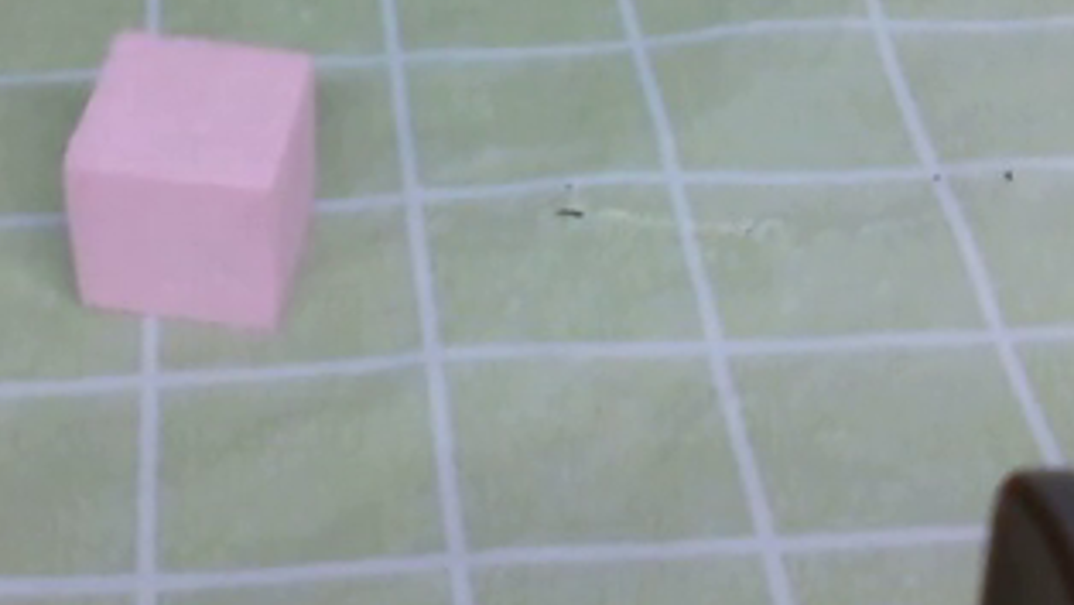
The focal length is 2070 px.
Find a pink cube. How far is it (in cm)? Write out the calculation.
Pixel: (196, 179)
Edges: (168, 314), (208, 44)
Size in the image = sqrt((208 - 168)^2 + (314 - 44)^2) = 273 px
Actual size: about 4.9 cm
Depth = focal length * actual size / size in the image = 2070 * 4.9 / 273 = 37.2 cm
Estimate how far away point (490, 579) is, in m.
0.331
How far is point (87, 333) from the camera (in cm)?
36.8
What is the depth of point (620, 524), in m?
0.339
